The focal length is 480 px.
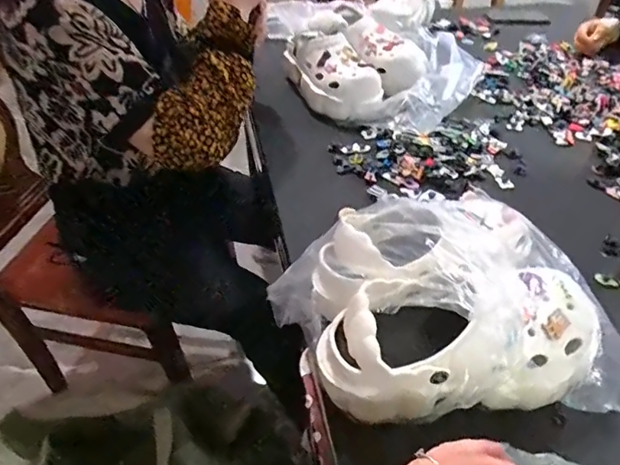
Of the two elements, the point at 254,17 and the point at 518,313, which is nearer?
the point at 518,313

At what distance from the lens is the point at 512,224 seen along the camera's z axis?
0.528 metres

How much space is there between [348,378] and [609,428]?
0.245m

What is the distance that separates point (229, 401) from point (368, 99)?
32.81 inches

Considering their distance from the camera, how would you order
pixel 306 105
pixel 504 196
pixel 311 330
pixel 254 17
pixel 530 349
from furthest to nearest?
pixel 306 105 → pixel 254 17 → pixel 504 196 → pixel 311 330 → pixel 530 349

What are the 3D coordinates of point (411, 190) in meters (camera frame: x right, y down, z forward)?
(0.150, -0.062, 0.701)

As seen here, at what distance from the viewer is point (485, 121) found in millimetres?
840

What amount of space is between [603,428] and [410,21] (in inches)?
36.14

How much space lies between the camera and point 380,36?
913 mm

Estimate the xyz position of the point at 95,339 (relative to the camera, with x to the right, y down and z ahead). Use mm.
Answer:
(-494, 247, 1146)

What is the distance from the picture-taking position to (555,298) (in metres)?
0.431

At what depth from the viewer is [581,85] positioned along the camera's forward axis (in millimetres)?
919

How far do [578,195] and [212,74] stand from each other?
0.551m

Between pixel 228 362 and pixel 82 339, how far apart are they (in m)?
0.358

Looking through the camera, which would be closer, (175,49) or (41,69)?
(41,69)

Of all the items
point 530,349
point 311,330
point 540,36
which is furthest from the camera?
point 540,36

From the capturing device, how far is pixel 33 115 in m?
0.744

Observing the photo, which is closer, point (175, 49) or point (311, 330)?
point (311, 330)

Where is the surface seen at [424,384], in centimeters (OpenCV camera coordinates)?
(9.7, 12.7, 40.0)

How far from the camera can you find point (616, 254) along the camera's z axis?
59.4cm

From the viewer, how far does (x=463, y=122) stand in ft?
2.728

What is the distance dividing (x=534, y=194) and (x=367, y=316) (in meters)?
0.433

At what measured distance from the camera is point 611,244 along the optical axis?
60.9 cm
